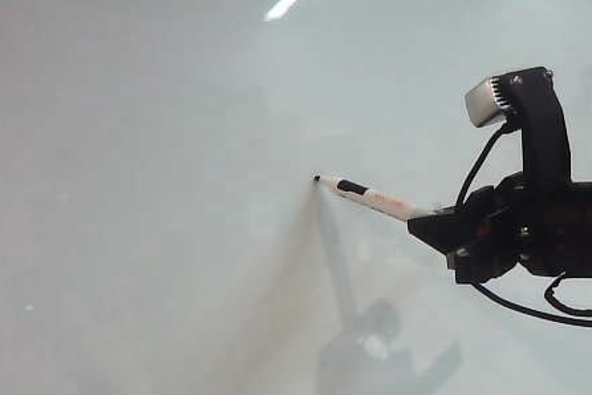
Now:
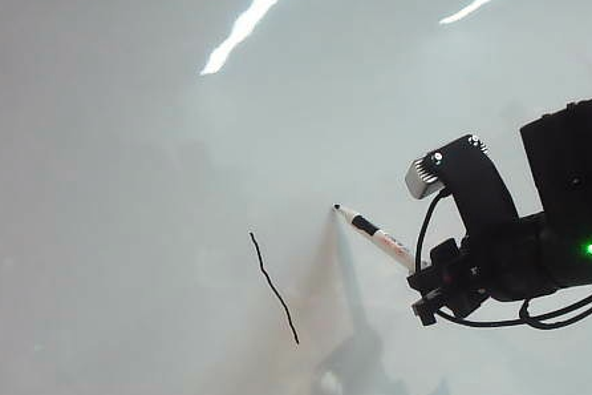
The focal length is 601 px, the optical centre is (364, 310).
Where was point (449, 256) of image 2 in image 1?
moved
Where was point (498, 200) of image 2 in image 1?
moved
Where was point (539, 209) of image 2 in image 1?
out of view
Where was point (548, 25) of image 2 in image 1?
out of view
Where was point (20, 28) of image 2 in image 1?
out of view
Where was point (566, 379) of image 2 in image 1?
out of view
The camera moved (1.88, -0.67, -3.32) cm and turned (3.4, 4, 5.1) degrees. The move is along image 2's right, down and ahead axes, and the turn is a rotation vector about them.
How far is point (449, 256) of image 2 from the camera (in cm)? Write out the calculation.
Same point in image 1: it moved, so can't triangulate
Estimated depth ≈ 45.2 cm
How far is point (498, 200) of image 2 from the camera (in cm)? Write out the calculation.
Same point in image 1: it moved, so can't triangulate
Estimated depth ≈ 44.3 cm
